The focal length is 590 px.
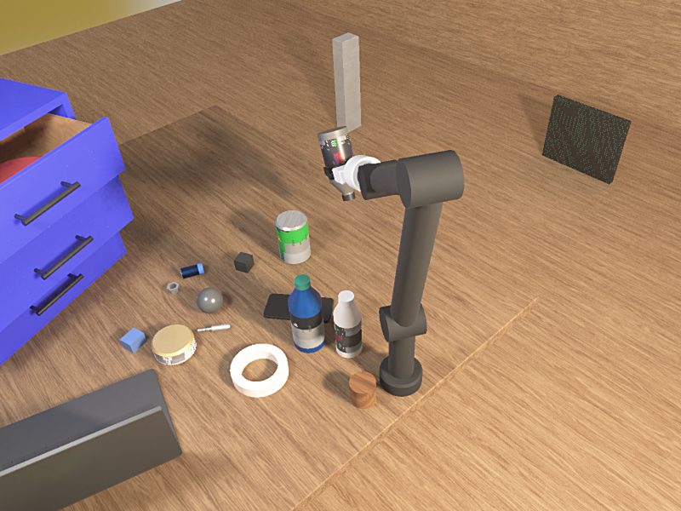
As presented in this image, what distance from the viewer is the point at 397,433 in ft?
6.625

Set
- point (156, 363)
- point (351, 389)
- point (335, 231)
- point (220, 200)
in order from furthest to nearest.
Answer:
point (220, 200), point (335, 231), point (156, 363), point (351, 389)

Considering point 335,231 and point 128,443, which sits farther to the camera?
point 335,231

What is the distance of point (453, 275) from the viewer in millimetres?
1353

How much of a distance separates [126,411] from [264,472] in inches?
11.57

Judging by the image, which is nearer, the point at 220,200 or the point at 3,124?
the point at 3,124

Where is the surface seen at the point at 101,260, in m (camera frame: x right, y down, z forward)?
(-0.555, 0.011, 1.382)

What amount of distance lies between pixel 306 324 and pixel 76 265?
0.485 m

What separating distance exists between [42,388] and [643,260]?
239.7cm

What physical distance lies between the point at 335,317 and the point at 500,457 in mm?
1105

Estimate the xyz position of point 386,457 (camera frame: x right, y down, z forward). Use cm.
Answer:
(15.3, 66.5, 195.3)

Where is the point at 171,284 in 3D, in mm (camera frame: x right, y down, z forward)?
(-386, 65, 1356)

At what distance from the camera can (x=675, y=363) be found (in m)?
2.180

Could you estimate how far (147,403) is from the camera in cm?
111.8

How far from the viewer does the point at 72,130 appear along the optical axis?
119.7 centimetres

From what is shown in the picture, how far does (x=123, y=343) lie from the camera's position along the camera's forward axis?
4.018 ft

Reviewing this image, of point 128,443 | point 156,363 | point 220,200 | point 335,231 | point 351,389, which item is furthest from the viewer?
point 220,200

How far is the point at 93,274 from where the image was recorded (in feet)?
4.494

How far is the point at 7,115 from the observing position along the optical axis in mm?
1126

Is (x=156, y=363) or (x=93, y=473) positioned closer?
(x=93, y=473)

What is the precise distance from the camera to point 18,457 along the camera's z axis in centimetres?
104.5

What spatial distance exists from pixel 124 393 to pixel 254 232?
0.523 meters

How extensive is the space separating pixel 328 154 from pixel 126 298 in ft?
1.837
